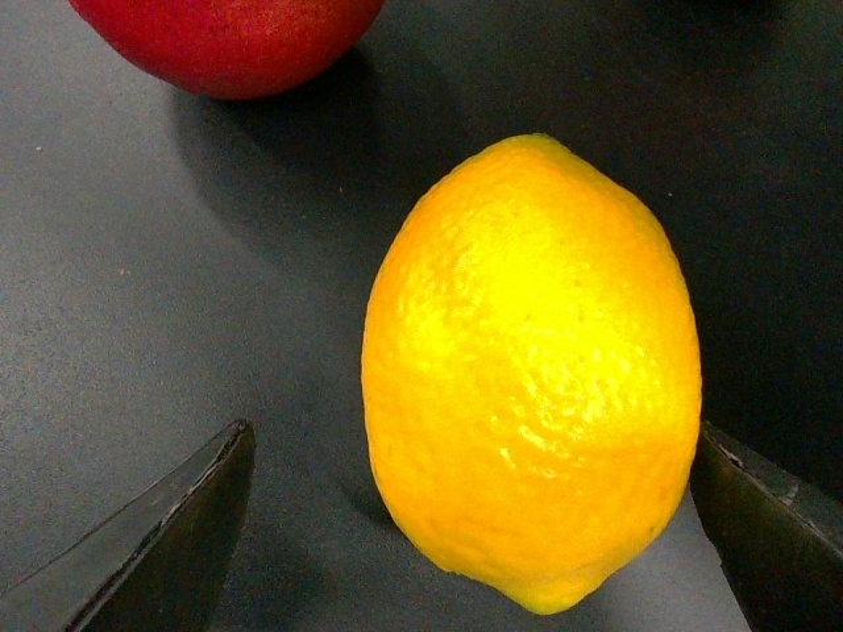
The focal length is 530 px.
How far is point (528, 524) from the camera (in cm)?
7.9
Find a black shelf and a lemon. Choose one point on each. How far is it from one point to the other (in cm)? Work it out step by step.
Black shelf: pixel (119, 263), depth ~ 14.9 cm
Lemon: pixel (534, 381), depth ~ 7.8 cm
Difference in the image plane ~ 10.6 cm
Depth difference = 14.9 - 7.8 = 7.1 cm
Distance = sqrt(difference in the image plane**2 + depth difference**2) = sqrt(10.6**2 + 7.1**2) = 12.8 cm
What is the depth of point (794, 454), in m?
0.145
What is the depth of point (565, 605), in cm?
9.0
